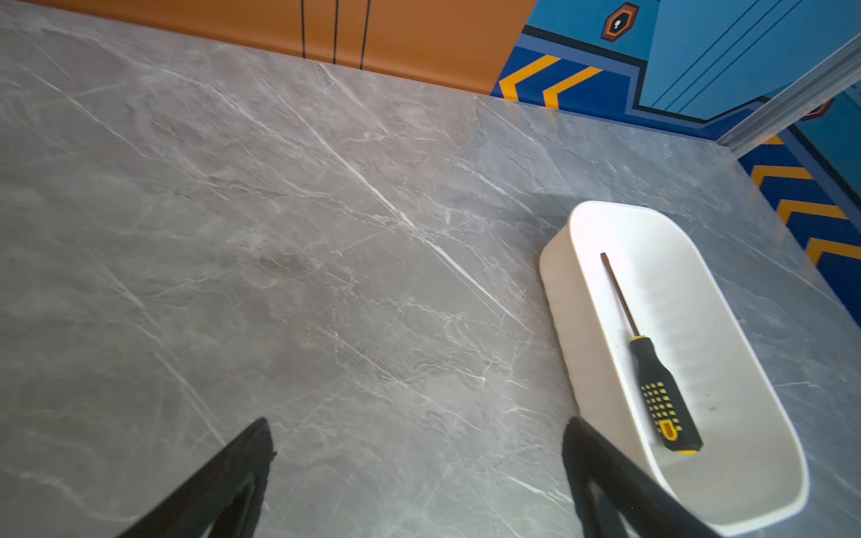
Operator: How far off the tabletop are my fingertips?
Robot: 13.8cm
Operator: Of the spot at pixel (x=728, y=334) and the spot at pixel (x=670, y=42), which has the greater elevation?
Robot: the spot at pixel (x=670, y=42)
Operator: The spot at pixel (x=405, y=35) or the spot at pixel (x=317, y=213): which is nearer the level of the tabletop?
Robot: the spot at pixel (x=317, y=213)
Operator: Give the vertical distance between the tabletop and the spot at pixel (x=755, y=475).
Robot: 4.1cm
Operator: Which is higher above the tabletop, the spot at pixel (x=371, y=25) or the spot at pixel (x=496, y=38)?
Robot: the spot at pixel (x=496, y=38)
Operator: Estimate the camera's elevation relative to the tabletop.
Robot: 24.1cm
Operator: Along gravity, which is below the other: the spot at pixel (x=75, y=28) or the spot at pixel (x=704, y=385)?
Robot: the spot at pixel (x=75, y=28)
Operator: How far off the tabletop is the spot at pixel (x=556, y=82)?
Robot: 2.0cm
